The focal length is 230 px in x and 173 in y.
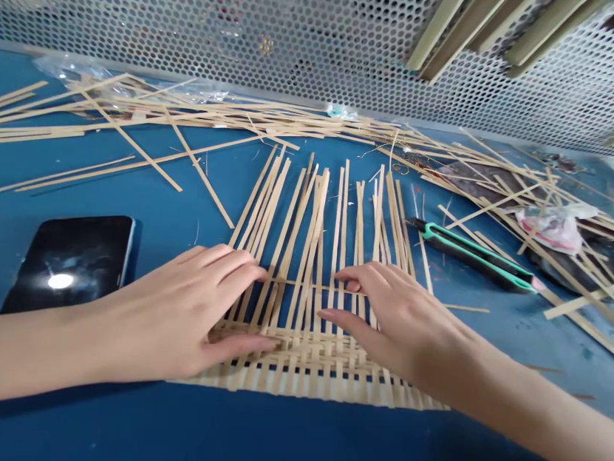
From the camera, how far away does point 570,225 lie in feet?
1.137

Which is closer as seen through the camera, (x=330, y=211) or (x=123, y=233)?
(x=123, y=233)

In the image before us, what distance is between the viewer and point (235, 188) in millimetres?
273

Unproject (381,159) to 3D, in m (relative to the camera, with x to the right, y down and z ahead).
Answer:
(0.117, -0.151, 0.369)

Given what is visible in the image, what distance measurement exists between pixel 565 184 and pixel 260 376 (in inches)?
25.25

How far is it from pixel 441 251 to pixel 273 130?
0.323 meters

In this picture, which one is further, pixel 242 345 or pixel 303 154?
pixel 303 154

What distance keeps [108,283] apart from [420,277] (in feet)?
0.965

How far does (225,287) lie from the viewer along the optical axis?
0.159 m

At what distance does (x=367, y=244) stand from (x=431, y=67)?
1.218 ft

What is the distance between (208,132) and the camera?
31.7 cm

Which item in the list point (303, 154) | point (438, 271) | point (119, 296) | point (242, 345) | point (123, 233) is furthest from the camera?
point (303, 154)

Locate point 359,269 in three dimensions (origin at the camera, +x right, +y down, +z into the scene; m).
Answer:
(0.043, 0.042, 0.198)

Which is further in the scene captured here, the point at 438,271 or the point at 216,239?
the point at 438,271

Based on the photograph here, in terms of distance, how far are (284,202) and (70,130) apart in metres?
0.299

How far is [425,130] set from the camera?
463 mm

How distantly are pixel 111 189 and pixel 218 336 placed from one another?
225mm

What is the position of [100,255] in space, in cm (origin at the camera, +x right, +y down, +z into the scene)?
(-18.0, 2.8, 19.2)

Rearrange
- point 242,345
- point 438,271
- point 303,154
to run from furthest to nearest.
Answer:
point 303,154 > point 438,271 > point 242,345

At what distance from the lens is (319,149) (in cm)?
35.3

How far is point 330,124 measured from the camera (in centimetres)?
39.1

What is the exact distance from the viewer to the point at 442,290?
0.869 feet

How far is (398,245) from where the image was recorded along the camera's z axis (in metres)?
0.272
